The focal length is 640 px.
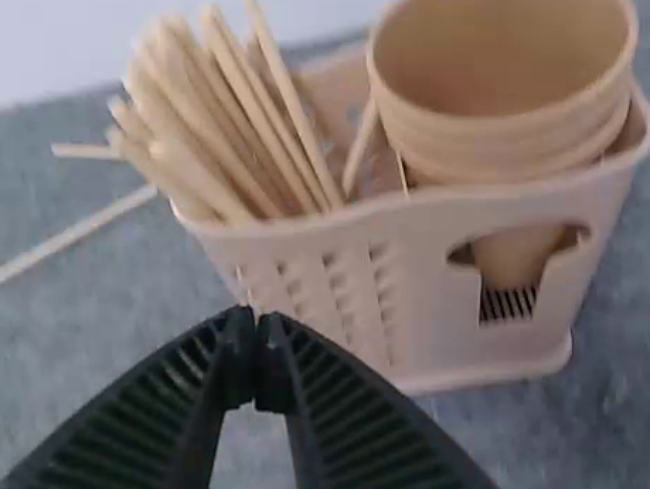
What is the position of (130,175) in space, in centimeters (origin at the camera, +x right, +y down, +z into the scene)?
(-13.4, -4.8, 43.6)

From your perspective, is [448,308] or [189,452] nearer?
[189,452]

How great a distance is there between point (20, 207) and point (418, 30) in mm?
331

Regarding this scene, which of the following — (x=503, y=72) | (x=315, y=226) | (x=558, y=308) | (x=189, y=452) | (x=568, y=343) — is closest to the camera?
(x=189, y=452)

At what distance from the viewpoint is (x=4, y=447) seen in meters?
0.335

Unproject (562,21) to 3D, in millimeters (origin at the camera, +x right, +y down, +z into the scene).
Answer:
(76, -71, 203)

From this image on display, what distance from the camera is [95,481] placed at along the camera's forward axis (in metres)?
0.084

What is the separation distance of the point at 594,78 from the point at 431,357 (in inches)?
5.68

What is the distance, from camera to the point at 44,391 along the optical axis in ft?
1.150

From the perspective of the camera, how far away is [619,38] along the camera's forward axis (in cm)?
18.2

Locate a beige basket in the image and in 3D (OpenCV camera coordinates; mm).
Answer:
(408, 278), at (30, 12, 233)

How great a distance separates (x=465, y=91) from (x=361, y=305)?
8.9 cm

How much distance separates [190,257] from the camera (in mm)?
387

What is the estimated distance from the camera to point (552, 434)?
0.297m

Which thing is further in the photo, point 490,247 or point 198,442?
point 490,247

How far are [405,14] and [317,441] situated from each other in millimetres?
156

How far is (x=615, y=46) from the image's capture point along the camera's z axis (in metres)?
0.185

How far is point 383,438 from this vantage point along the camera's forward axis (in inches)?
3.71
